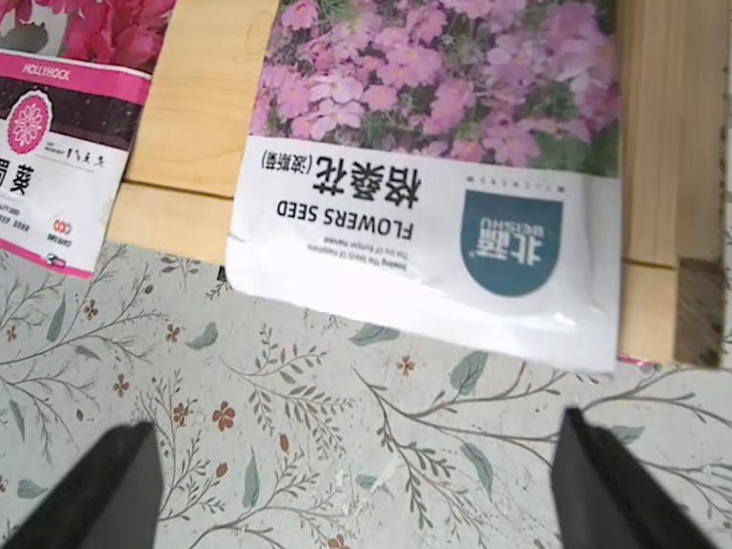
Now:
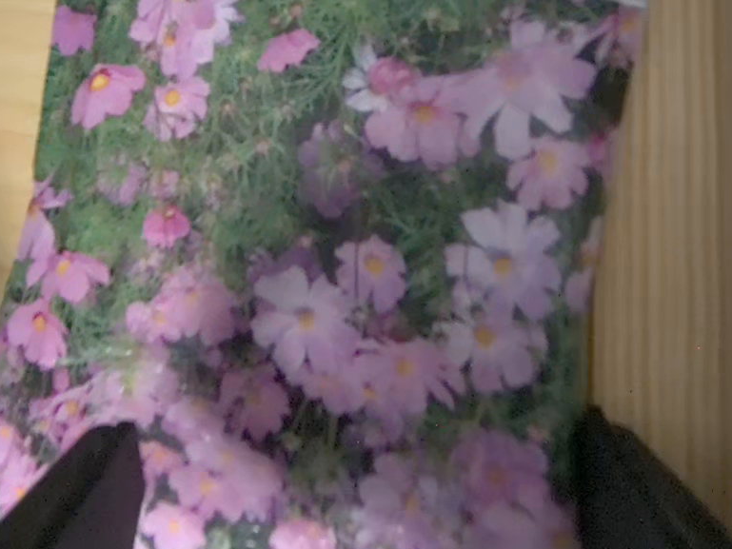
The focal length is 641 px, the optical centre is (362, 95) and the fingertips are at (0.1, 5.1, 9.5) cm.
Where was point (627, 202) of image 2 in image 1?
out of view
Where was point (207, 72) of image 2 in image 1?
out of view
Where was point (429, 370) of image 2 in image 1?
out of view
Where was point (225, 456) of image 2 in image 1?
[408, 55]
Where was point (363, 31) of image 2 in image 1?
out of view
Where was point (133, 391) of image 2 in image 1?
[356, 31]
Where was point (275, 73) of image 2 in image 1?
out of view
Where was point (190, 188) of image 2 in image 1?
out of view
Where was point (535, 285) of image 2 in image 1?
out of view
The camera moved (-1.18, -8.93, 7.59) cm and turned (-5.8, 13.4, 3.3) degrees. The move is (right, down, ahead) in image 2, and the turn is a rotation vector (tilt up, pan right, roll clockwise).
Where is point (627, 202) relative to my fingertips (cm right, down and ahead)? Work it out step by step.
Match in image 1: out of view, so can't triangulate
Estimated depth ≈ 9.9 cm
Right of the camera ≈ 4.1 cm
Down from the camera ≈ 1.5 cm
From the fingertips = (right, down, depth) - fingertips = (4.1, 1.5, 9.9) - (0.1, 5.1, 9.5) = (4.0, -3.6, 0.4) cm
Between the fingers? no
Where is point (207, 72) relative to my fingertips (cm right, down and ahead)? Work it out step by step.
Match in image 1: out of view, so can't triangulate
Estimated depth ≈ 11.7 cm
Right of the camera = (x - centre x) × depth / focal length = (207 - 362) × 11.7 / 641 = -2.8 cm
Down from the camera = (y - centre y) × depth / focal length = (72 - 95) × 11.7 / 641 = -0.4 cm
From the fingertips = (right, down, depth) - fingertips = (-2.8, -0.4, 11.7) - (0.1, 5.1, 9.5) = (-2.9, -5.5, 2.2) cm
Between the fingers? no
